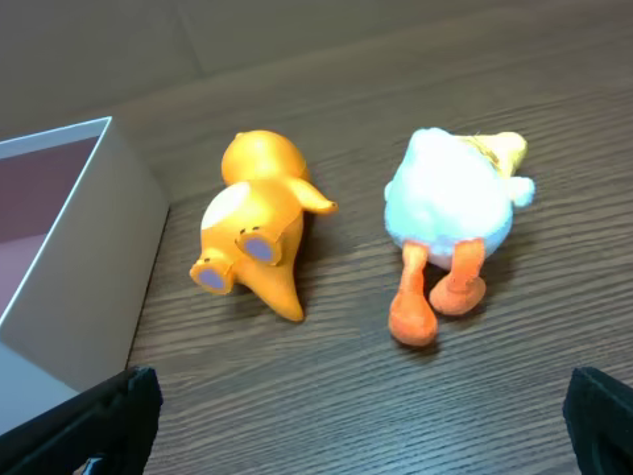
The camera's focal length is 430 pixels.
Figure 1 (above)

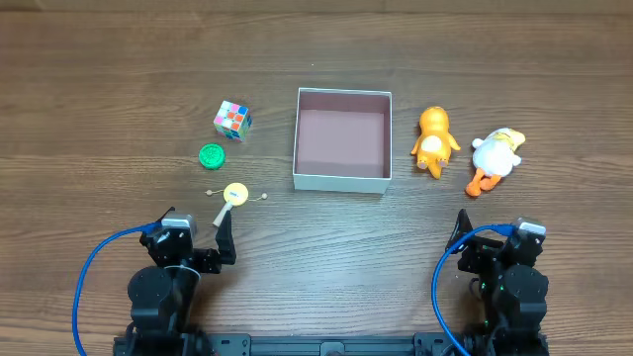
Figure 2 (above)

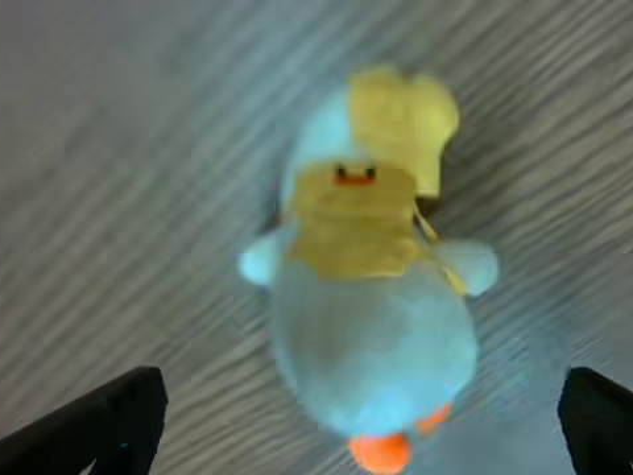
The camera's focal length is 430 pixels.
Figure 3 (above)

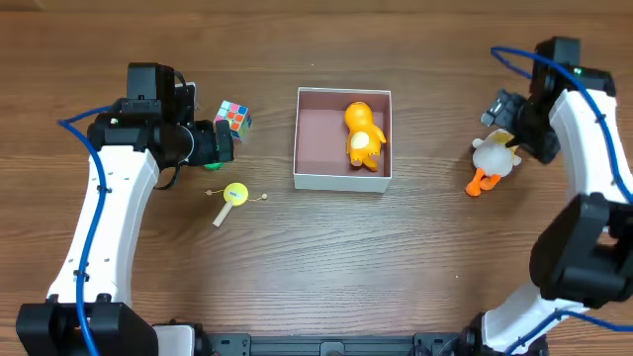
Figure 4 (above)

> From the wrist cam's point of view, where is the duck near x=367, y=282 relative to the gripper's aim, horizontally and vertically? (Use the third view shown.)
Right by 0.3 centimetres, up by 0.1 centimetres.
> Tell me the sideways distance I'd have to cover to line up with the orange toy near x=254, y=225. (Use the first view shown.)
Left by 5.9 centimetres.
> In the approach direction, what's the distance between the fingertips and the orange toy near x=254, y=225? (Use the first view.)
Approx. 15.3 centimetres.
